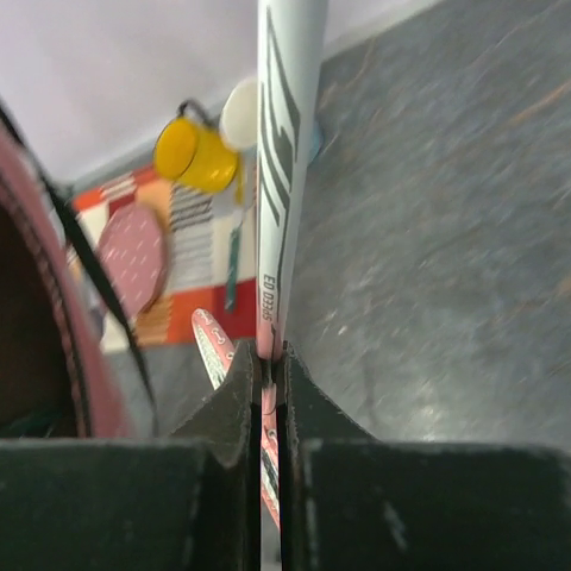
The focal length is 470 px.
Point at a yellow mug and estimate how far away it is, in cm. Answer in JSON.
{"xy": [192, 157], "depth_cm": 60.4}
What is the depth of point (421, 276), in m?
0.491
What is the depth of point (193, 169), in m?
0.614
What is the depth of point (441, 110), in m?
0.493
